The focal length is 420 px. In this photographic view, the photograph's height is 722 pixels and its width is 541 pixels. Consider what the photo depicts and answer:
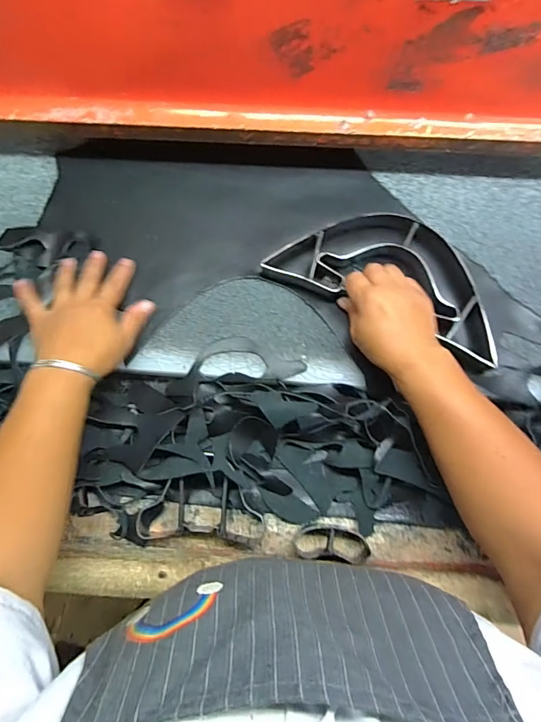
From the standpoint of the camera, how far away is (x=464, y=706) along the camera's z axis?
20.4 cm

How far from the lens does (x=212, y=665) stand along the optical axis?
0.713 feet

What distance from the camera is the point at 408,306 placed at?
410 millimetres

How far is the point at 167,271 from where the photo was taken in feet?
1.678

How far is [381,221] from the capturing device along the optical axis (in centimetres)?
50.7

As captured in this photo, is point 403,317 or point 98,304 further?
point 98,304

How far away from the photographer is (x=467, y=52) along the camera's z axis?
0.390 m

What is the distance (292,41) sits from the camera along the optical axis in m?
0.392

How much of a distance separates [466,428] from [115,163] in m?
0.518

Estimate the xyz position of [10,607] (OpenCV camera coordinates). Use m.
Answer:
(-0.177, 0.168, 0.289)

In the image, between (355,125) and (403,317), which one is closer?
(403,317)

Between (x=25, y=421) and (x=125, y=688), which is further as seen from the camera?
(x=25, y=421)

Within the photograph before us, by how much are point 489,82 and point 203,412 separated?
444mm

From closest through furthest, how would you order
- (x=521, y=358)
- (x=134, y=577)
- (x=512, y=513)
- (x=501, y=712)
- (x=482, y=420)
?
(x=501, y=712) < (x=512, y=513) < (x=482, y=420) < (x=134, y=577) < (x=521, y=358)

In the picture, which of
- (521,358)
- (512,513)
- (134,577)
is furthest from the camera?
(521,358)

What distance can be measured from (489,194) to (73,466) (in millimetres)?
561

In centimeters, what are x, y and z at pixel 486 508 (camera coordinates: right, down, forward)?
(18.2, 12.5, 35.8)

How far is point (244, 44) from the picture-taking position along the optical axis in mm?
402

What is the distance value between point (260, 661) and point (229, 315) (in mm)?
352

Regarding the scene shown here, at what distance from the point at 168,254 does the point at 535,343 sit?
440 mm

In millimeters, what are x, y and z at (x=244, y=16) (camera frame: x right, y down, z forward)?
(-23, -301, 371)

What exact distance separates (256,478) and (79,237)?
349 mm

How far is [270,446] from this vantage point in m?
0.485
